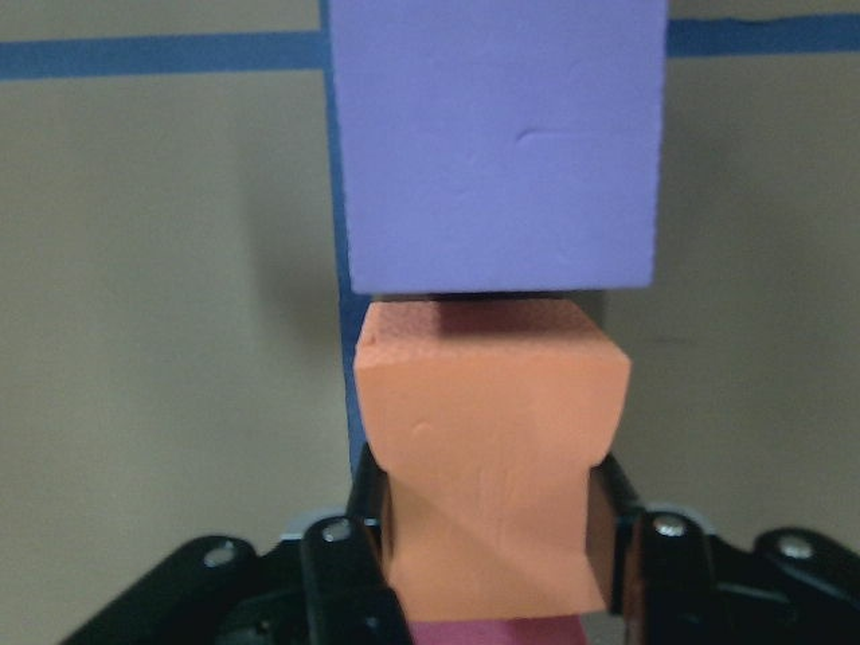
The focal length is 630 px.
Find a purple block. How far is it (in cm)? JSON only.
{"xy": [500, 120], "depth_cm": 11.5}
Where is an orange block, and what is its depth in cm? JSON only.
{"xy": [491, 399], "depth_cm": 13.4}
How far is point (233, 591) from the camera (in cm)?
10.1
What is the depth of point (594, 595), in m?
0.143
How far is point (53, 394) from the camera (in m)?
0.197
